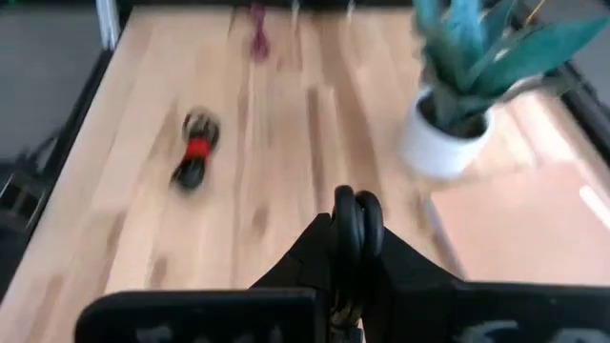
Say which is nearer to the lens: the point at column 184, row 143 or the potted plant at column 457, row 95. potted plant at column 457, row 95
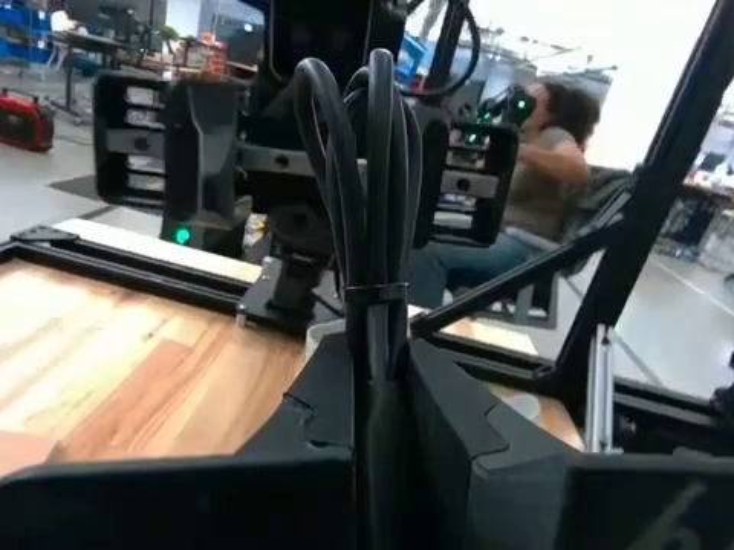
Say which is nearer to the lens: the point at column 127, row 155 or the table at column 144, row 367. point at column 127, row 155
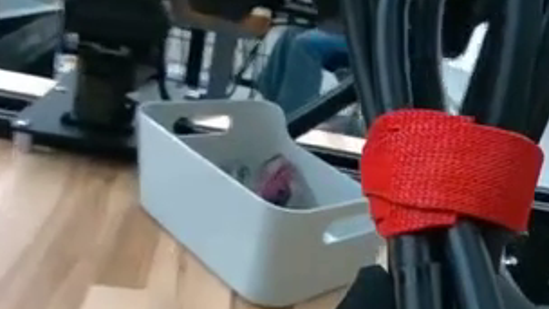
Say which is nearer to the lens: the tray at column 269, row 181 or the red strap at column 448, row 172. red strap
